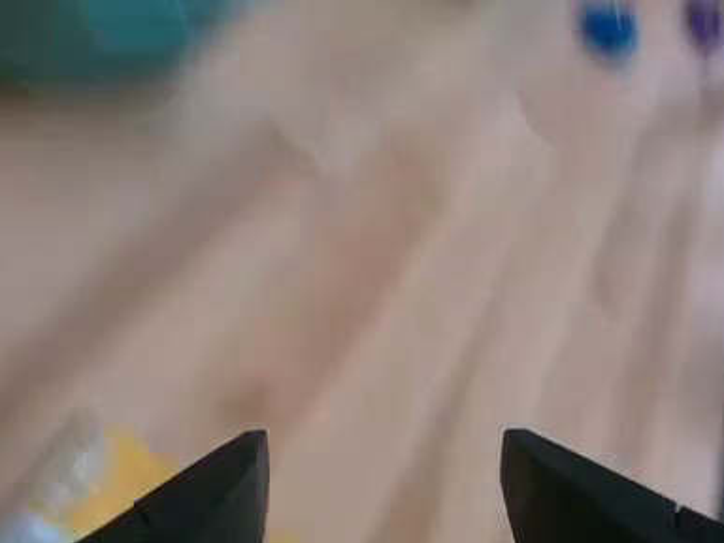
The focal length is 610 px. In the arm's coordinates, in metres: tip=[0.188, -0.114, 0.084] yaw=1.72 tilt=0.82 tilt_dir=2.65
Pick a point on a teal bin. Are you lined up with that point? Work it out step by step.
Teal bin: pixel (31, 44)
Going straight down, the gripper lands at: (199, 479)
Offset right in the image ≈ -0.065 m
Offset up in the image ≈ 0.114 m
Image right, in the arm's axes = (cos(yaw), sin(yaw)) = (cos(1.72), sin(1.72)) = (-0.149, 0.989)
Image up, in the arm's axes = (-sin(yaw), cos(yaw)) = (-0.989, -0.149)
Move = offset right · image right + offset up · image up = -0.065 · (-0.149, 0.989) + 0.114 · (-0.989, -0.149) = (-0.103, -0.081) m
New position = tip + move = (0.188, -0.114) + (-0.103, -0.081) = (0.085, -0.195) m
Distance to move = √((-0.103)² + (-0.081)²) = 0.131 m
Lined up (within 0.02 m)? 0.131 ≥ 0.02, so no
